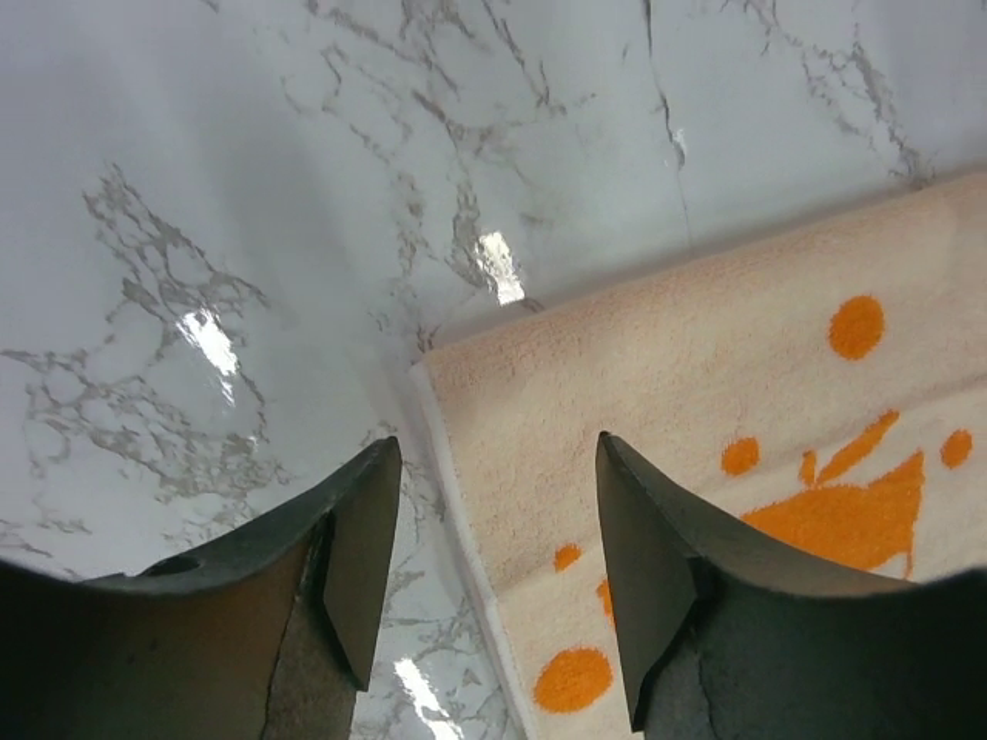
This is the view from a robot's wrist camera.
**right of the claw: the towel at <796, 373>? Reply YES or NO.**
YES

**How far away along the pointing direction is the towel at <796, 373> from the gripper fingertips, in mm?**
Around 65 millimeters

